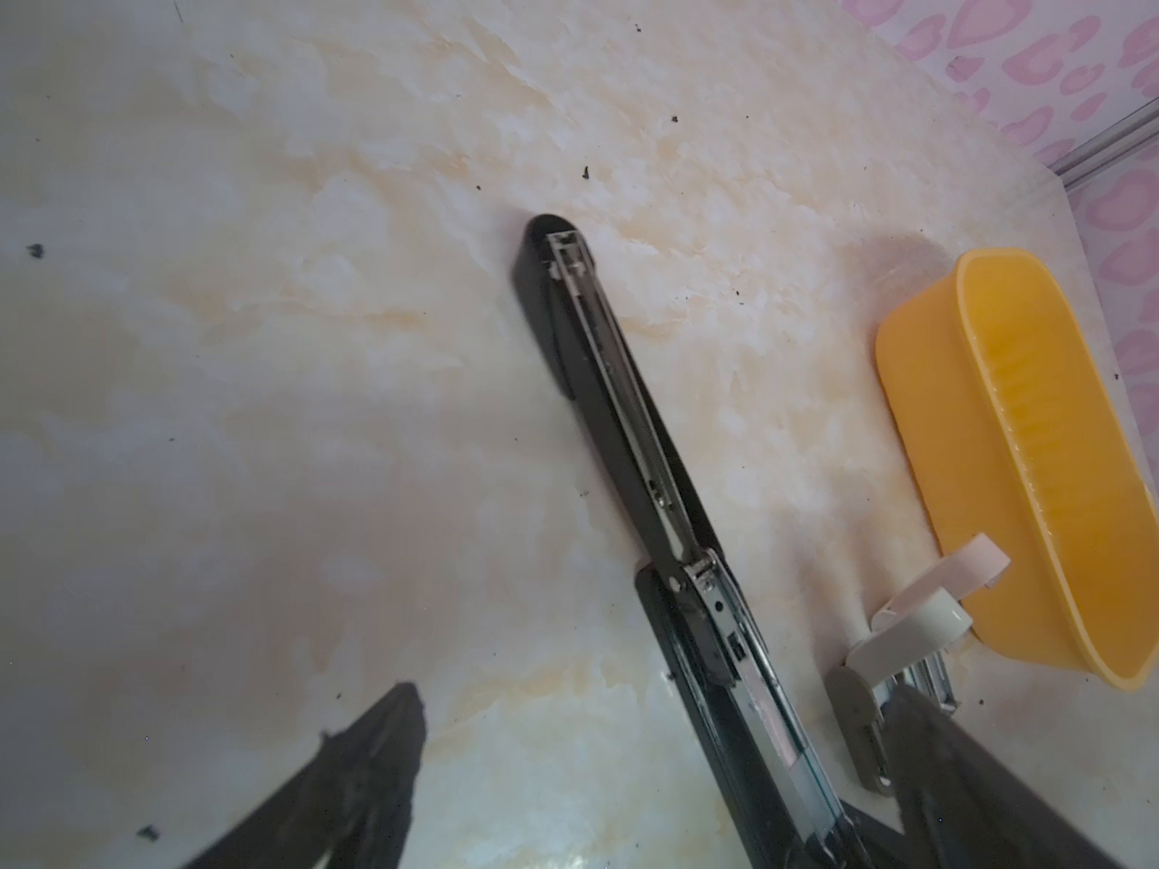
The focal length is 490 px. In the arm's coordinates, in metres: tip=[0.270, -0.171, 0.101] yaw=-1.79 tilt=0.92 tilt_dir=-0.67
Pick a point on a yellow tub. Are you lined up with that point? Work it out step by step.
Yellow tub: at (1031, 432)
Spot straight below the gripper: (508, 670)
Offset right in the picture ≈ 0.384 m
Offset up in the picture ≈ 0.139 m
Picture right, in the arm's axes = (cos(yaw), sin(yaw)) = (cos(-1.79), sin(-1.79)) = (-0.217, -0.976)
Picture up, in the arm's axes = (-sin(yaw), cos(yaw)) = (0.976, -0.217)
Move = offset right · picture right + offset up · picture up = 0.384 · (-0.217, -0.976) + 0.139 · (0.976, -0.217) = (0.052, -0.405) m
Goal = tip + move = (0.270, -0.171) + (0.052, -0.405) = (0.322, -0.576) m
Length of the move = √(0.052² + (-0.405)²) = 0.408 m
Lined up (within 0.02 m)? 0.408 ≥ 0.02, so no
